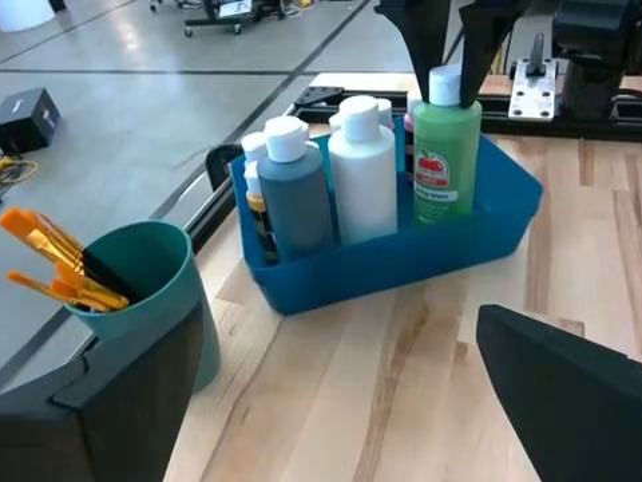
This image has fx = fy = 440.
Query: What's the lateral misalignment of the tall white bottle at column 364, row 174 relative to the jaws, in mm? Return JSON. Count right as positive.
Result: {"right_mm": 34}
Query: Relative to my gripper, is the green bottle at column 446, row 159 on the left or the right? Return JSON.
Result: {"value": "right"}
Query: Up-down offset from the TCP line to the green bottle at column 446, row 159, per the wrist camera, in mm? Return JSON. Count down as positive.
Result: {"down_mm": -4}
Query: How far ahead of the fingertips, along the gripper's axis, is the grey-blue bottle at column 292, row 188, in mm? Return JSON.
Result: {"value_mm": 199}
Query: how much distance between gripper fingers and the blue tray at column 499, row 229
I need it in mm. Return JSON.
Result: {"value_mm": 296}
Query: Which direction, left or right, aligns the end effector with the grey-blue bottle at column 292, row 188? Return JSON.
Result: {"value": "left"}
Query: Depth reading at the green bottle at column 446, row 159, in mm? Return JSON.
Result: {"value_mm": 327}
